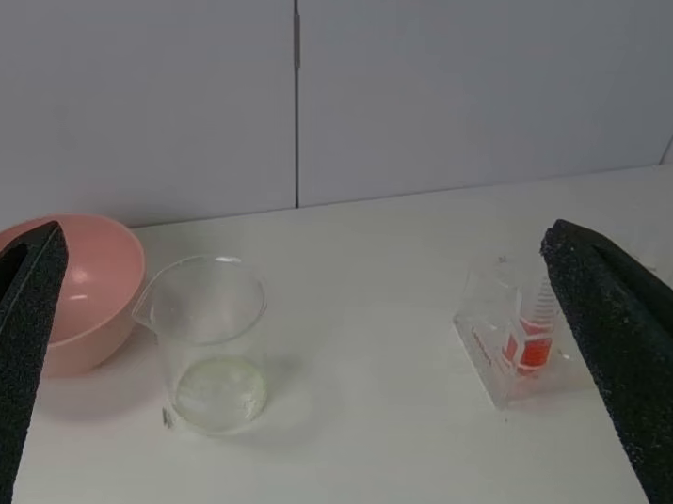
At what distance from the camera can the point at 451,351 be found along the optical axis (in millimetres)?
506

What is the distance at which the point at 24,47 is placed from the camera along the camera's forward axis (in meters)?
0.451

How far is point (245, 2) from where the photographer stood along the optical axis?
47.6 centimetres

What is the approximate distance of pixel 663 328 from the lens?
0.315 ft

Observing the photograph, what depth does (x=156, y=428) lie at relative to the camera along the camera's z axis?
0.437 m

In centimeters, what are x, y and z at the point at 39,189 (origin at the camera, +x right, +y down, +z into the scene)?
(-27.9, -5.9, 53.9)

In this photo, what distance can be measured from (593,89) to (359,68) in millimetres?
242

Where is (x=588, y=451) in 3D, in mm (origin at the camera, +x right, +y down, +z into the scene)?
(174, 140, 446)

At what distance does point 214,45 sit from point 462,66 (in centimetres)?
22.5

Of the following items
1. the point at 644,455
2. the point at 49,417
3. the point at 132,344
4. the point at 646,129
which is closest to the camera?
the point at 644,455

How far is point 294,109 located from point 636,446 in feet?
1.606

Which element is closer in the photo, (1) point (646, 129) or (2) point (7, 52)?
(2) point (7, 52)

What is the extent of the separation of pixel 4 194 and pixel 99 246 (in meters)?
0.129

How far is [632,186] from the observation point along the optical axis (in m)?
0.674

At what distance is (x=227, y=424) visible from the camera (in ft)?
1.443

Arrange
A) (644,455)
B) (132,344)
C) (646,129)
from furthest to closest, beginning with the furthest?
(646,129), (132,344), (644,455)

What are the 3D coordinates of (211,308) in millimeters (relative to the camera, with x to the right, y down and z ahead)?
(-94, 42, 443)

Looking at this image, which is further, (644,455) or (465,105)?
(465,105)

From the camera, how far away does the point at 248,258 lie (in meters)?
0.575

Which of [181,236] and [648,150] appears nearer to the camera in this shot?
[181,236]

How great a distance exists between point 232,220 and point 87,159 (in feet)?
0.509

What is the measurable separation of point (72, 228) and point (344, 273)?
244mm

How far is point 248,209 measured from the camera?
61.6 cm
